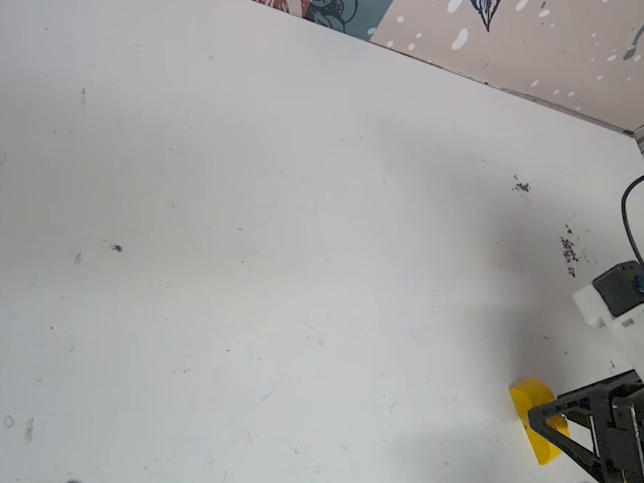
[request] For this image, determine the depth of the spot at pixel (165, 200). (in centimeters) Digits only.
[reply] 34.9
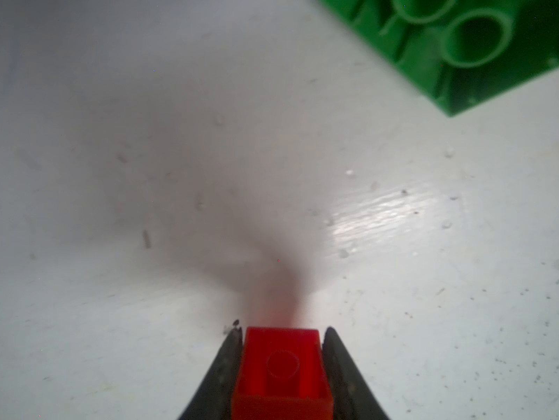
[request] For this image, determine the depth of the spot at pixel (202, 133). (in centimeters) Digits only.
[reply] 8.2
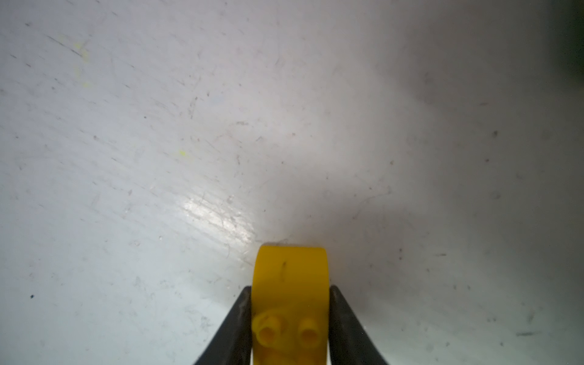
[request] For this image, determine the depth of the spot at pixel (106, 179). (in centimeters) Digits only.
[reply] 9.7
